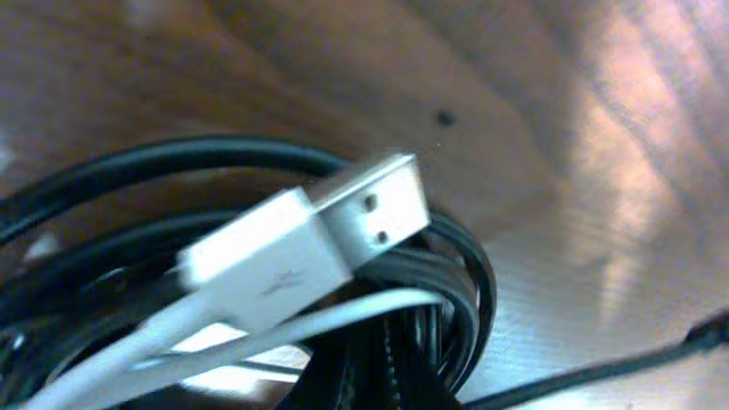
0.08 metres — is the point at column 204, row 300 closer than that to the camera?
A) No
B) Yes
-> B
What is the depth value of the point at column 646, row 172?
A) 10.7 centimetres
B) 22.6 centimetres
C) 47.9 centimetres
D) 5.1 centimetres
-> A
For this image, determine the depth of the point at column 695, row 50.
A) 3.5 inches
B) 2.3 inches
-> A
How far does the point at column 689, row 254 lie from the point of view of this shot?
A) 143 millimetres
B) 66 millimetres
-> A
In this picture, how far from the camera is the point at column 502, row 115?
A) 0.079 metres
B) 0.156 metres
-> A
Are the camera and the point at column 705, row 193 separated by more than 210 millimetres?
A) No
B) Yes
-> A
